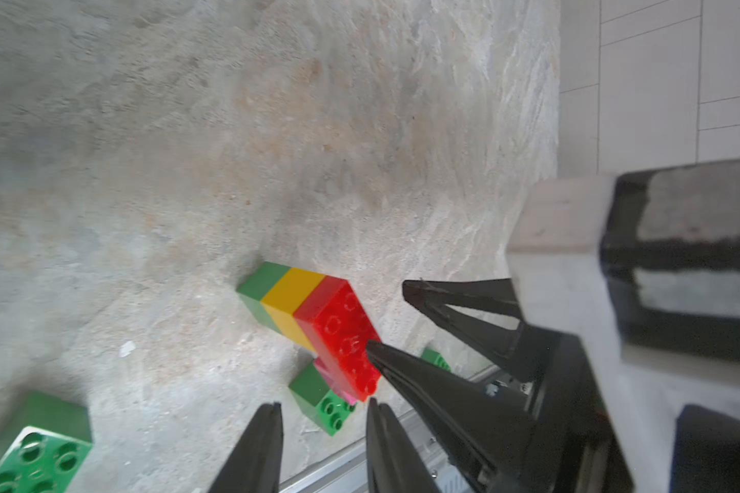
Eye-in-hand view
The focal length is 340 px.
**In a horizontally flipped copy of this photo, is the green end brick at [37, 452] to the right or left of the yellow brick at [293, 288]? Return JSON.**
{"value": "right"}

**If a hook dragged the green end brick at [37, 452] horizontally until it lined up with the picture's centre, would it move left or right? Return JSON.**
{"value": "right"}

